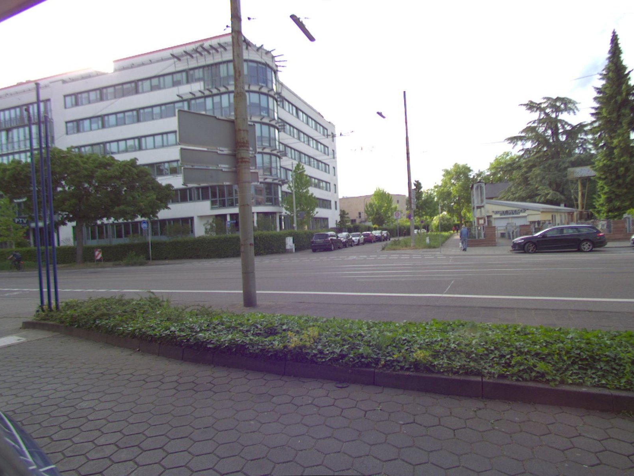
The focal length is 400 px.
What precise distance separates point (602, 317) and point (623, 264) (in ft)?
31.1

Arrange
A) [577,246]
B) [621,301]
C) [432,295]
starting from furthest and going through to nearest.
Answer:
1. [577,246]
2. [432,295]
3. [621,301]

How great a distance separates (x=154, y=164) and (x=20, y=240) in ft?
61.4

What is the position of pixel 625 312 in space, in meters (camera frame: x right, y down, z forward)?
(5.47, 1.28, 6.87)

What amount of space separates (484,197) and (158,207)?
24678mm

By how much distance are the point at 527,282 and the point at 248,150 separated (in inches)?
335

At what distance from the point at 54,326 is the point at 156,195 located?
27197mm

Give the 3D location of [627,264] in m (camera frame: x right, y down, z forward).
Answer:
(10.96, 0.91, 13.64)

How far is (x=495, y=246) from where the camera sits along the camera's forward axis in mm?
27677

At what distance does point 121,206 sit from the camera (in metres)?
31.8

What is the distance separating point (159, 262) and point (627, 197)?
145 ft

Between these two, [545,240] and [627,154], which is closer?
[545,240]

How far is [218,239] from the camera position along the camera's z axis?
107 ft

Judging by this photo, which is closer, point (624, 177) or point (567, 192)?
point (624, 177)

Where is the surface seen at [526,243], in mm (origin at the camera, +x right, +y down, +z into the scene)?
(12334, 300, 22904)

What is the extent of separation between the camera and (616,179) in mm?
38221

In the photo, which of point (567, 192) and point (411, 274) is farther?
point (567, 192)

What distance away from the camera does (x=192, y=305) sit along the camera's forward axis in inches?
413

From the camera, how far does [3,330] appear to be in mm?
8195

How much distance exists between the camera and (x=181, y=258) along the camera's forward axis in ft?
112

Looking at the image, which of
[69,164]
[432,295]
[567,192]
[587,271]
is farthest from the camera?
[567,192]

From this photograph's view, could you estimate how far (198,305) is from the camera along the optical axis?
417 inches

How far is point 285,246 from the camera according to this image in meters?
34.4
